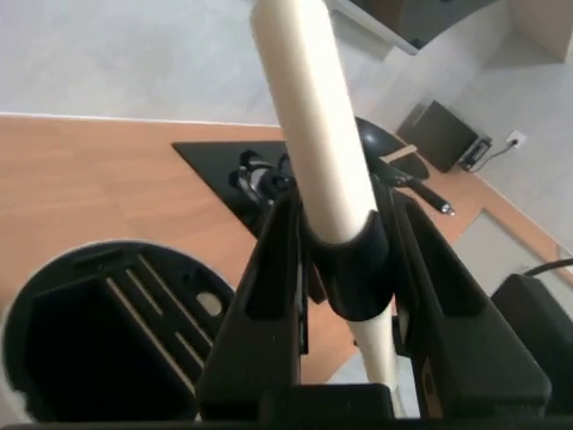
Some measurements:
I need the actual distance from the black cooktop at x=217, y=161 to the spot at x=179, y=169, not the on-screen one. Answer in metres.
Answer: That's roughly 0.098 metres.
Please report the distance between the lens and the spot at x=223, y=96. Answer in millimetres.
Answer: Somewhere near 879 millimetres.
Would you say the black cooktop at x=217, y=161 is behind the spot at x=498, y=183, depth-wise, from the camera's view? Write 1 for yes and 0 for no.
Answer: 0
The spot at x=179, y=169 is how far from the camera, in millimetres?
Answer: Looks like 686 millimetres.
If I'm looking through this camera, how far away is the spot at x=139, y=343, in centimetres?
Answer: I'd estimate 20.7 centimetres.
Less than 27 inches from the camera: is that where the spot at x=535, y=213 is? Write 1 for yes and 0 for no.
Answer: 0
